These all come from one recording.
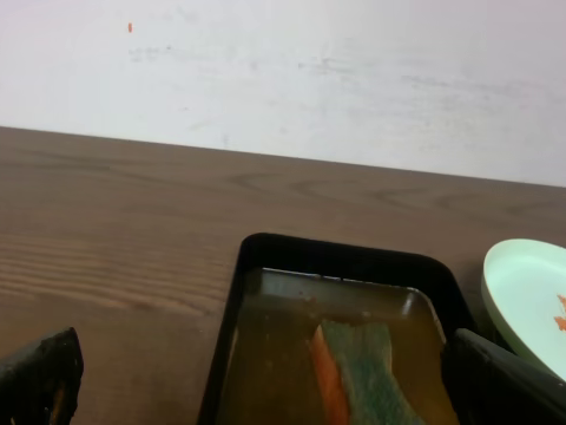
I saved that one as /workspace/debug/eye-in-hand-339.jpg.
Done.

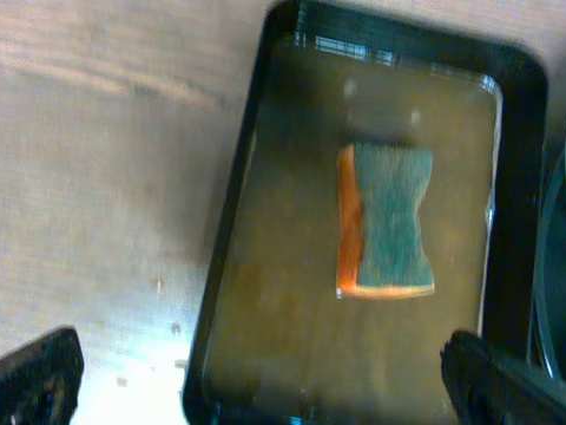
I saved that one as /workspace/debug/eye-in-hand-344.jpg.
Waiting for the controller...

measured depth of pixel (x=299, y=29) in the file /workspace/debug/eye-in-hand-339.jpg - 19.5 inches
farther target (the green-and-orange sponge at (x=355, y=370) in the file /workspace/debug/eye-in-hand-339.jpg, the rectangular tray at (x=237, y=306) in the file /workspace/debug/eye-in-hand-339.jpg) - The rectangular tray
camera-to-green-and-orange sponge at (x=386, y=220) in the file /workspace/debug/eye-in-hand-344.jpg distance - 9.2 inches
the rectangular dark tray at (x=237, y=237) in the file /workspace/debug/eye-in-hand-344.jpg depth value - 9.8 inches
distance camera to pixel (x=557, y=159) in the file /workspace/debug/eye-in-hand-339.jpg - 24.4 inches
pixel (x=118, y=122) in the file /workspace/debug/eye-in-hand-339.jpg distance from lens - 22.4 inches
